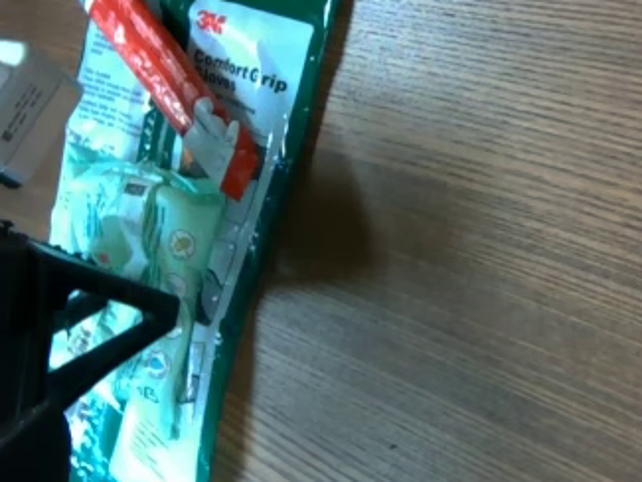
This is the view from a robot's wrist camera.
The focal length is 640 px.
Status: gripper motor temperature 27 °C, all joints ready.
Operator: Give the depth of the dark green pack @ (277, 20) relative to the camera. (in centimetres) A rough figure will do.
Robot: approx. 25 centimeters
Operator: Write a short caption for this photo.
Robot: A pack of 3M gloves lies on a wood-grain surface with other items on top.
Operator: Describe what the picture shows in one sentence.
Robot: A black gripper reaches in from the left over a green 3M Comfort Grip Gloves pack, which has a red item and a pale green plastic packet lying on it, on a brown wood-grain surface.
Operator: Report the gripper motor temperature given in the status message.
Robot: The gripper motor temperature is 27 °C.
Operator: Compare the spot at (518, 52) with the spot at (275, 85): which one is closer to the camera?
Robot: the spot at (518, 52)
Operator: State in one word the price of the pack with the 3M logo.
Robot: Unknown
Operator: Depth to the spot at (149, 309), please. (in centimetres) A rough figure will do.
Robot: approx. 26 centimeters
